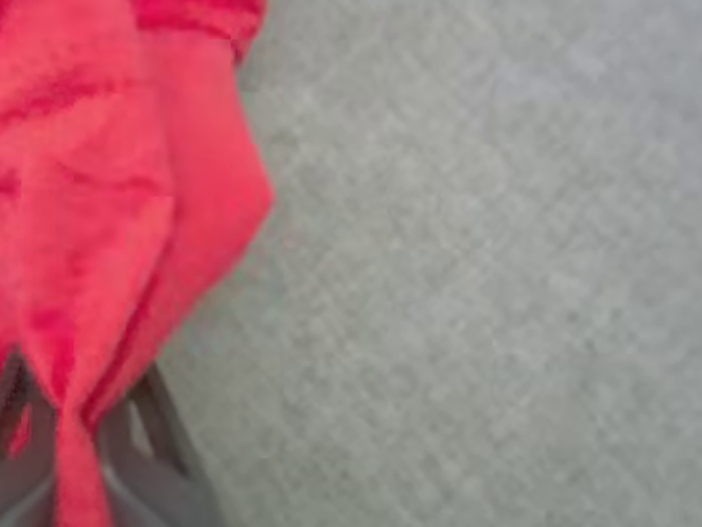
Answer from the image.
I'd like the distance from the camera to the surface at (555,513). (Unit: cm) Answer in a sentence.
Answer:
The surface at (555,513) is at a depth of 15.9 centimeters.
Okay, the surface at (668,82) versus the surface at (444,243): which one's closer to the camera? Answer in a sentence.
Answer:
Depth-wise, of the surface at (668,82) and the surface at (444,243), the nearer is the surface at (444,243).
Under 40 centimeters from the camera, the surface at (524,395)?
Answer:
Yep
